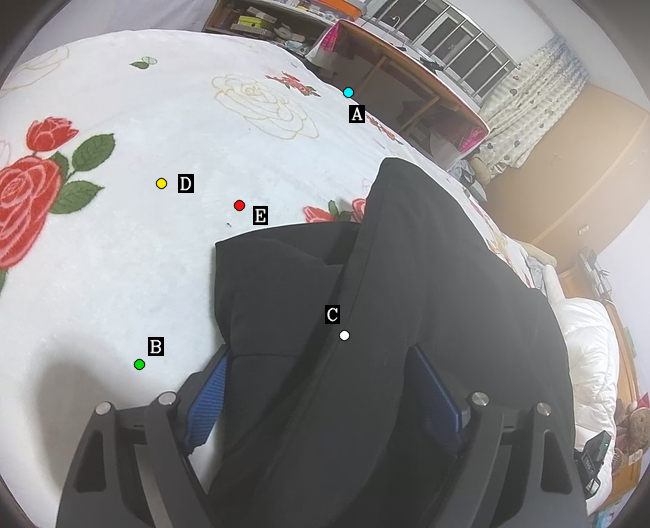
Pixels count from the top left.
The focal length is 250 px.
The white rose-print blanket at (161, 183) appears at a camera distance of 129 mm.
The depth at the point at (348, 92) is 1117 mm.
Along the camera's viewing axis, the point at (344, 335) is 85 mm out.
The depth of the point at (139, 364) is 80 mm.
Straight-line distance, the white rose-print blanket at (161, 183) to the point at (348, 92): 1425 mm.
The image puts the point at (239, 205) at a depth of 162 mm.
